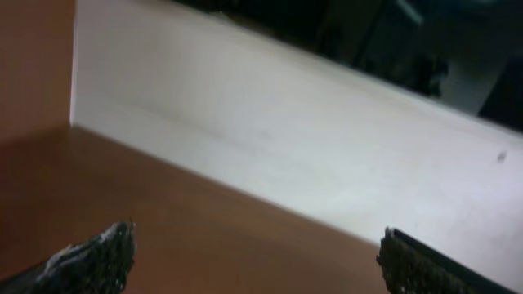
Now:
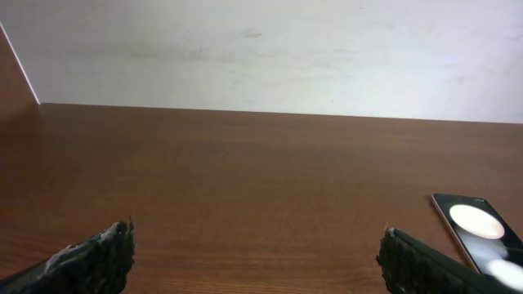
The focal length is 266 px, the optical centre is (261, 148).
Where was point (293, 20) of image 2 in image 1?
[300, 137]
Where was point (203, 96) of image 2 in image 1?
[209, 166]
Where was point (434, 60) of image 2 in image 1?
[398, 203]
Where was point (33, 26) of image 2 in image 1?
[99, 70]
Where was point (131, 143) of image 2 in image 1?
[138, 191]
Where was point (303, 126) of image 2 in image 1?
[281, 220]
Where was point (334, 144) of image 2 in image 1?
[300, 246]
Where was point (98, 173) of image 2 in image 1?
[105, 213]
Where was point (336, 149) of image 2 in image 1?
[300, 252]
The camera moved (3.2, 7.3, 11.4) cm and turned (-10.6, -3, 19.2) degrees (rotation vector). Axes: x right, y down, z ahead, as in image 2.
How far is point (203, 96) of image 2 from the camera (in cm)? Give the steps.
In image 1: (209, 166)
Lens distortion: small
Without the rotation = (209, 166) rotated by (10.6, 3, -19.2) degrees = (224, 131)
Shift in y = 131 - 96 = 35 px
Pixels from centre = 131 - 148 = -17 px
Depth = (focal length * move down - pixels from centre * move ahead) / shift = (266 * 7.3 - (-17) * 11.4) / 35 = (1941.8 - (-193.8)) / 35 = 2135.6 / 35 = 61.0 cm
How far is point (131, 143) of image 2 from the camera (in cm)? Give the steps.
In image 1: (138, 191)
Lens distortion: small
Without the rotation = (138, 191) rotated by (10.6, 3, -19.2) degrees = (169, 176)
Shift in x = 169 - 131 = 38 px
Pixels from centre = 169 - 261 = -92 px
Depth = (focal length * move right - pixels from centre * move ahead) / shift = (266 * 3.2 - (-92) * 11.4) / 38 = (851.2 - (-1048.8)) / 38 = 1900 / 38 = 50.0 cm
